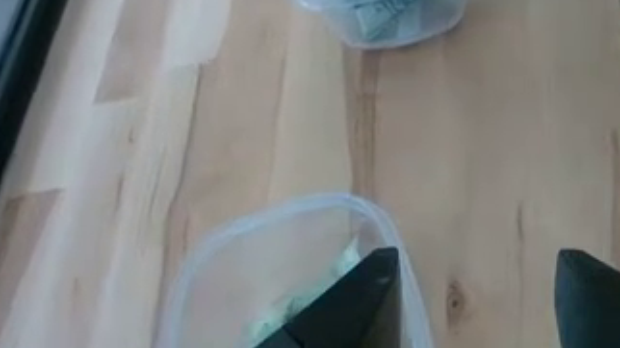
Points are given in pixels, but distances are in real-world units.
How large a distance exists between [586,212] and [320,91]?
14.8 cm

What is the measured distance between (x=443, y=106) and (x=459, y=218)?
0.06 metres

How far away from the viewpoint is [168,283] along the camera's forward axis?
312mm

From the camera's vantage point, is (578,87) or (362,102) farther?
(362,102)

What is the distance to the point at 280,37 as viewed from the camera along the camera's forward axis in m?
0.35

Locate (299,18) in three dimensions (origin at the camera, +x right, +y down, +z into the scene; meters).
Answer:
(-0.005, -0.087, 0.354)

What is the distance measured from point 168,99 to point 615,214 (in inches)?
9.90

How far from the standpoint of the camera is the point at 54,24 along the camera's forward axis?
1.482 ft

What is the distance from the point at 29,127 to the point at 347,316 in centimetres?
38.1

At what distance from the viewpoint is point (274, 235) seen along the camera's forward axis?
0.30 m

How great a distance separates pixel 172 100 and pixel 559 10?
0.22m

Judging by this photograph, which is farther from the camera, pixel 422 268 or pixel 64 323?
pixel 64 323

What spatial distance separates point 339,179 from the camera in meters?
0.29

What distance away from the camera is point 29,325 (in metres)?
0.34

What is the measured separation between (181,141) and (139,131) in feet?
0.11

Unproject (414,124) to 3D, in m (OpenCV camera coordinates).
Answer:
(0.049, -0.023, 0.287)

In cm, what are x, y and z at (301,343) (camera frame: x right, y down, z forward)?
(-0.1, 1.9, 7.2)

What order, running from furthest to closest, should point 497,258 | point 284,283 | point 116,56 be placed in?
point 116,56 → point 284,283 → point 497,258

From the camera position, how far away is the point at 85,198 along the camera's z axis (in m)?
0.36

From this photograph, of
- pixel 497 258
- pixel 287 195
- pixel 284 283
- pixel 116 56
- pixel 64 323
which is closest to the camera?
pixel 497 258

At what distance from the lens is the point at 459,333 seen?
0.768ft

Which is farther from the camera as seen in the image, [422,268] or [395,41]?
[395,41]

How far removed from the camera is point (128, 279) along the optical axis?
32.5cm
